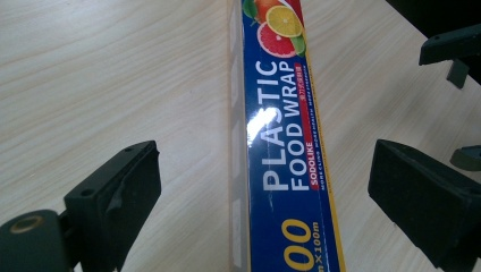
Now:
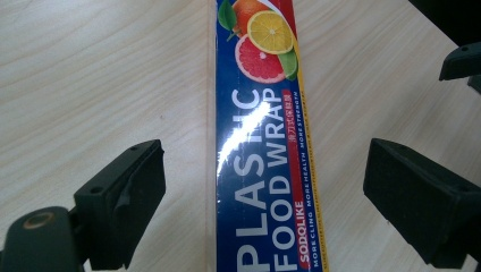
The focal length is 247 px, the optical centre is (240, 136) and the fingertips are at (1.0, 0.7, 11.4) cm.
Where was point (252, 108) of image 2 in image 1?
[271, 75]
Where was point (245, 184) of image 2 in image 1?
[268, 127]
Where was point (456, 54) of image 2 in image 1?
[430, 42]
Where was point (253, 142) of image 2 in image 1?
[273, 99]
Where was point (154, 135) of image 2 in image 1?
[185, 105]
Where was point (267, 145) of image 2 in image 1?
[283, 101]
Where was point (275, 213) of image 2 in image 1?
[291, 149]
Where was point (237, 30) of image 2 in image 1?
[258, 18]
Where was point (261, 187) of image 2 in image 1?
[280, 131]
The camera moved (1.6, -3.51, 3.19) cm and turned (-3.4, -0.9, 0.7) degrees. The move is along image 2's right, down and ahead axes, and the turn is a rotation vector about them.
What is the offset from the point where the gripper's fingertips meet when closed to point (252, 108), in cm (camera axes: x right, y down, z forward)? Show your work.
Same point in image 1: (271, 75)
Lens distortion: small
Without the rotation = (271, 75) rotated by (3.4, 0.9, -0.7) degrees = (275, 59)
Shift in y = 59 - 108 = -49 px
Pixels from centre = 59 - 136 = -77 px
Depth = (focal length · move down - pixels from centre · move ahead) / shift = (247 · (-3.51) - (-77) · 3.19) / (-49) = (-866.97 - (-245.63)) / (-49) = -621.34 / (-49) = 12.7 cm
Right of the camera = (x - centre x) · depth / focal length = (252 - 240) · 12.7 / 247 = 0.6 cm
Down from the camera = (y - centre y) · depth / focal length = (108 - 136) · 12.7 / 247 = -1.4 cm
From the fingertips = (right, down, depth) - fingertips = (0.6, -1.4, 12.7) - (1.0, 0.7, 11.4) = (-0.4, -2.1, 1.3) cm
Between the fingers? no
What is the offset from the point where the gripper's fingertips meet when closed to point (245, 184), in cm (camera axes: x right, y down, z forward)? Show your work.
Same point in image 1: (268, 127)
Lens distortion: small
Without the rotation = (268, 127) rotated by (3.4, 0.9, -0.7) degrees = (272, 112)
Shift in y = 112 - 184 = -72 px
Pixels from centre = 112 - 136 = -24 px
Depth = (focal length · move down - pixels from centre · move ahead) / shift = (247 · (-3.51) - (-24) · 3.19) / (-72) = (-866.97 - (-76.56)) / (-72) = -790.41 / (-72) = 11.0 cm
Right of the camera = (x - centre x) · depth / focal length = (245 - 240) · 11.0 / 247 = 0.2 cm
Down from the camera = (y - centre y) · depth / focal length = (184 - 136) · 11.0 / 247 = 2.1 cm
From the fingertips = (right, down, depth) - fingertips = (0.2, 2.1, 11.0) - (1.0, 0.7, 11.4) = (-0.8, 1.4, -0.4) cm
Between the fingers? maybe
